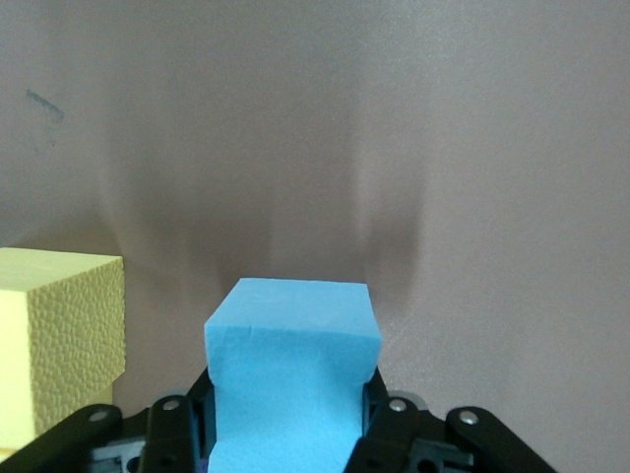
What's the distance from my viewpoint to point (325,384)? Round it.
13 cm.
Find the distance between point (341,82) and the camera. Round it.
17 cm.
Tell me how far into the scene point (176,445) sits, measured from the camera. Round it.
9 cm.
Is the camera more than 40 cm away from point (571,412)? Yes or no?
No.
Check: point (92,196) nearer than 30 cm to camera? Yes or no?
Yes.
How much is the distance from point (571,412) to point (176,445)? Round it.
19 cm.
